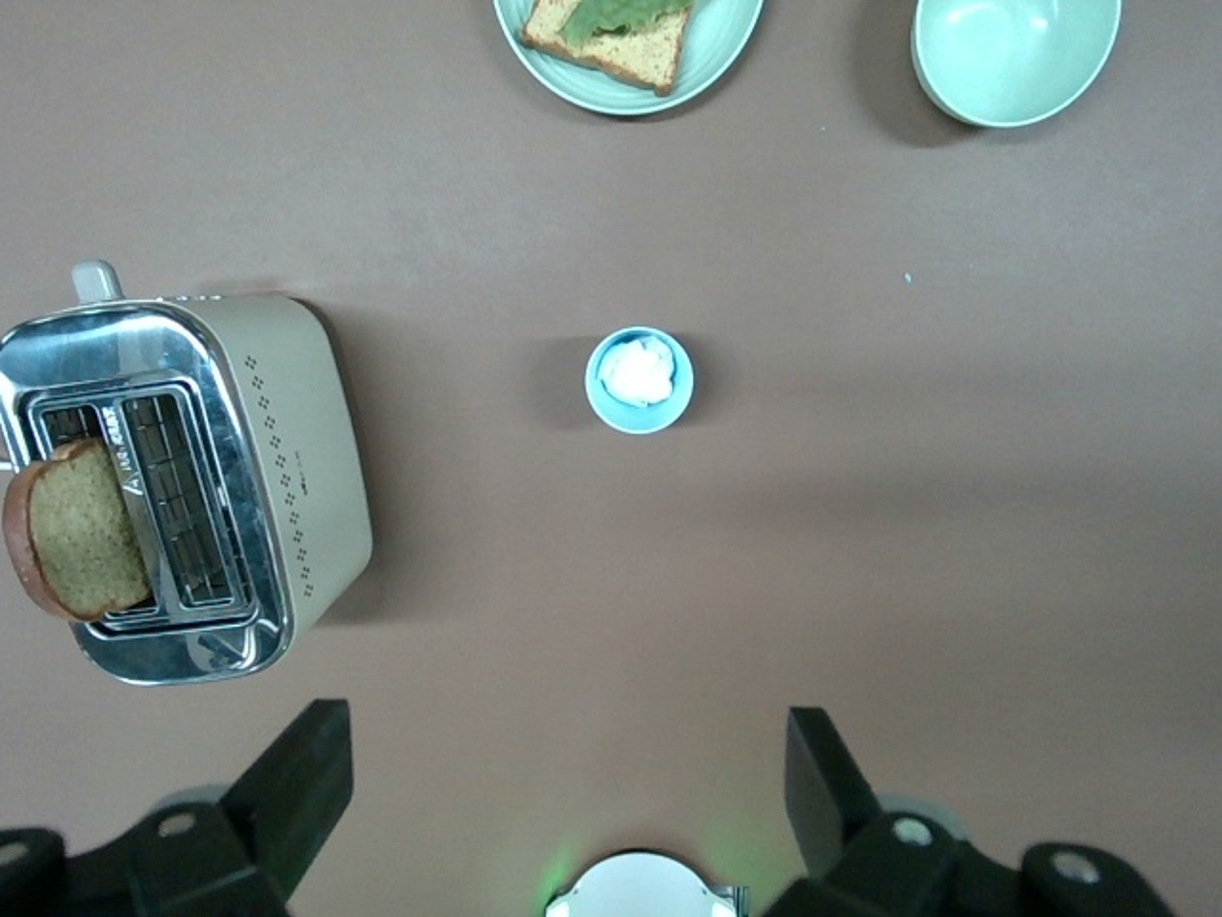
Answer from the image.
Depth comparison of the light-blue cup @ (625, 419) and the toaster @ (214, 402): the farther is the light-blue cup.
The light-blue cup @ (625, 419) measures 3.3 inches across.
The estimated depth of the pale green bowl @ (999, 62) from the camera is 21.2 inches.
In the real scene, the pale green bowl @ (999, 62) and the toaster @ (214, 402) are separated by 23.3 inches, point to point.
